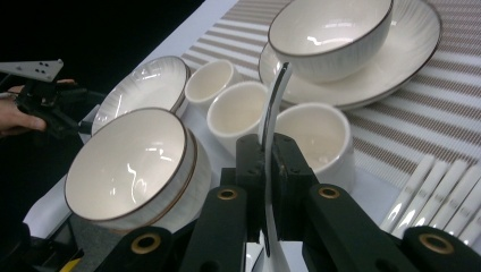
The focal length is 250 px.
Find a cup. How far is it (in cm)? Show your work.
Location: (218, 75)
Edge pixels: (191, 103), (231, 63)
Size in pixels = sqrt((231 - 191)^2 + (103 - 63)^2) = 57 px
True size: about 6.1 cm
Depth = focal length * true size / size in pixels = 250 * 6.1 / 57 = 26.8 cm
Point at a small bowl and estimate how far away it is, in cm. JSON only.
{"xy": [151, 87], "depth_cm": 42.6}
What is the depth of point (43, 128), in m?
0.392
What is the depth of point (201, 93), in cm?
29.1
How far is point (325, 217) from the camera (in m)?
0.063
